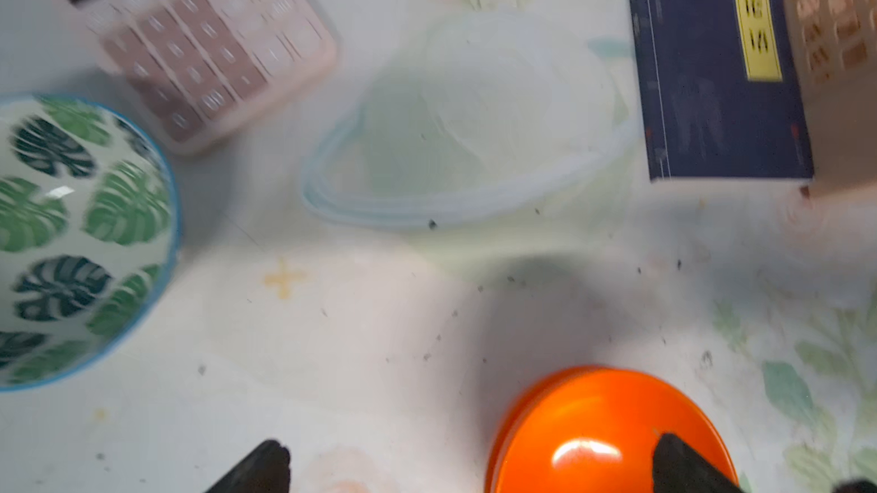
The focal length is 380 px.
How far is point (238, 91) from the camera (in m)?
0.225
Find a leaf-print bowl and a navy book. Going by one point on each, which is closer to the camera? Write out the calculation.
Leaf-print bowl: pixel (60, 194), depth ≈ 20.6 cm
Navy book: pixel (721, 94), depth ≈ 29.2 cm
Compare the depths: 20.6 < 29.2
Closer: leaf-print bowl
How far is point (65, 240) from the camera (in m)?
0.209
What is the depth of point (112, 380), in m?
0.207
